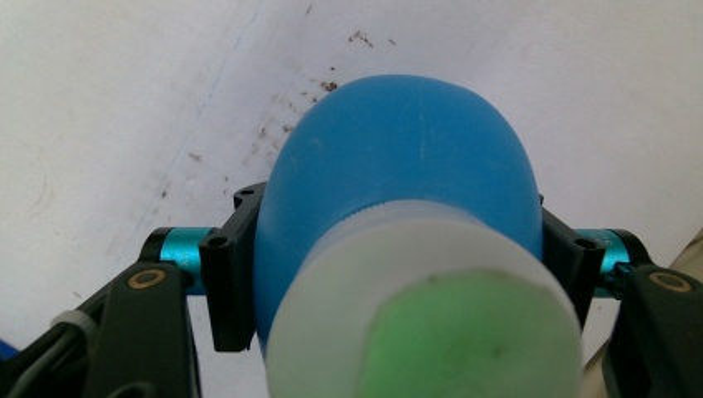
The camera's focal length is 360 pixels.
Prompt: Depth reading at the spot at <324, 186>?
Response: Approximately 0.079 m

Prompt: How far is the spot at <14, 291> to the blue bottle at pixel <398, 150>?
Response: Approximately 0.296 m

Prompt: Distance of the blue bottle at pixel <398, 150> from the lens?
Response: Approximately 0.080 m

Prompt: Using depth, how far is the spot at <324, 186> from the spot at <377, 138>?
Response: Approximately 0.016 m

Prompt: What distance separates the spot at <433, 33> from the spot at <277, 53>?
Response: Approximately 0.092 m

